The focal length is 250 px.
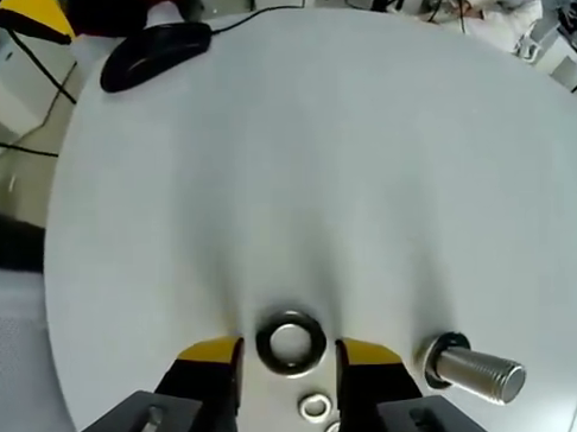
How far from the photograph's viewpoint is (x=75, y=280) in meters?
0.12

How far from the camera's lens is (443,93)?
169 mm

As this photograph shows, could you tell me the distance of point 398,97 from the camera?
0.16 m

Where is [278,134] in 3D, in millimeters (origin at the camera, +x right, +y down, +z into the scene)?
(-6, -50, 151)

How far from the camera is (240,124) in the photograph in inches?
6.03

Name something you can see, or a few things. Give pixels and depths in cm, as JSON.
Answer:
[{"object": "large washer", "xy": [266, 343], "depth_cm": 11.6}, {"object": "large bolt", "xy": [471, 372], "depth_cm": 7.1}]

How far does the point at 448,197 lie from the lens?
141 mm

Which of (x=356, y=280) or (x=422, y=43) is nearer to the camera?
(x=356, y=280)

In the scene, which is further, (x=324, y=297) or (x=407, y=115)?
(x=407, y=115)

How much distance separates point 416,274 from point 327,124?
0.11 metres

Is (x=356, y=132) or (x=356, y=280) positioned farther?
(x=356, y=132)

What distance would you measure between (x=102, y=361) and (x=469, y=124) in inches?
12.73

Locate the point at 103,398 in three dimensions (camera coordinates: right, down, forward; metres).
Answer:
(-0.123, 0.120, 0.100)

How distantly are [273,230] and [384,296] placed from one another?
0.07 meters

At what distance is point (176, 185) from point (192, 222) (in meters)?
0.03

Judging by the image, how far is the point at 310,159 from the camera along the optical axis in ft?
0.48

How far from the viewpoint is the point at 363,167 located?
145 mm

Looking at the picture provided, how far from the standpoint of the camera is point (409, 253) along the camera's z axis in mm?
131
